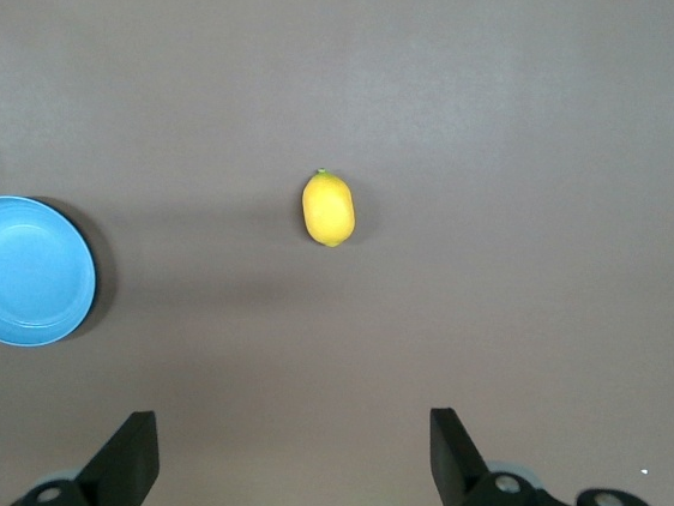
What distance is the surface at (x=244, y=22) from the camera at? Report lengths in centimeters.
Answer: ~53.9 centimeters
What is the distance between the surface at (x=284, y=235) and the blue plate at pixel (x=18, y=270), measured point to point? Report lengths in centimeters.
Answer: ~35.3 centimeters
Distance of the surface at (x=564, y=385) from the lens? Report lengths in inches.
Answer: ~25.2 inches
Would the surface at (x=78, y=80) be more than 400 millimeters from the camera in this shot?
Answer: Yes
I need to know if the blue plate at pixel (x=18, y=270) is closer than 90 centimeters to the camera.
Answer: Yes
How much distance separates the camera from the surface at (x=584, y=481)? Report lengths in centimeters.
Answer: ~67.2 centimeters
